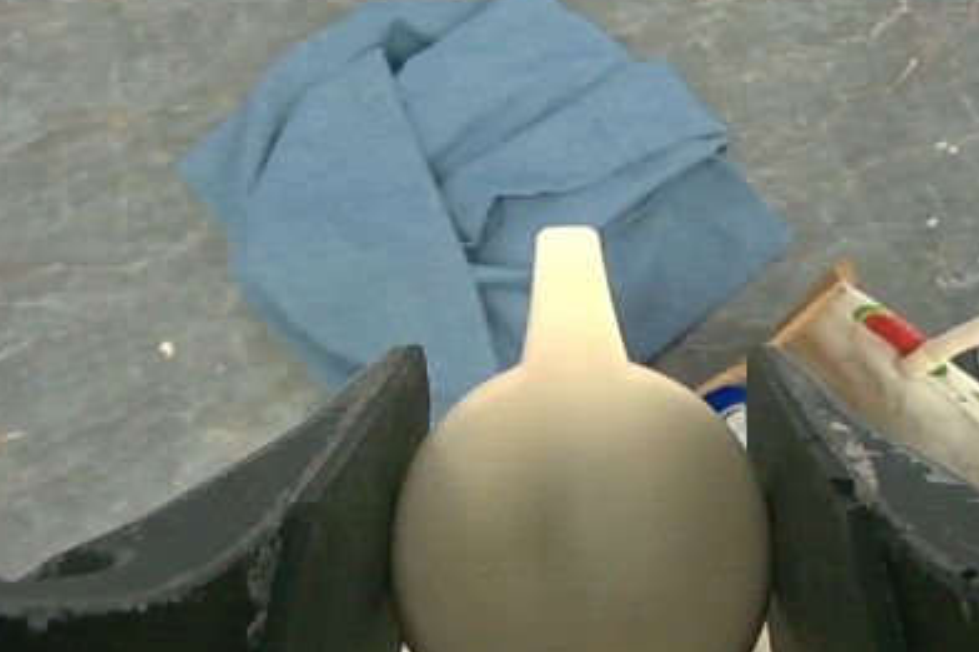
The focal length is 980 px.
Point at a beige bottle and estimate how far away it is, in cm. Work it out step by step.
Pixel: (578, 530)
Endpoints: (439, 426), (765, 606)
Apparent span = √((765 − 439)² + (606 − 426)²) = 372 px
Actual span ≈ 4.6 cm
Distance = focal length × actual span ÷ apparent span = 980 × 4.6 ÷ 372 = 12.1 cm
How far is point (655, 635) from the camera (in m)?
0.115
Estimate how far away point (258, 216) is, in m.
0.549
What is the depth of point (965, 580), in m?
0.065
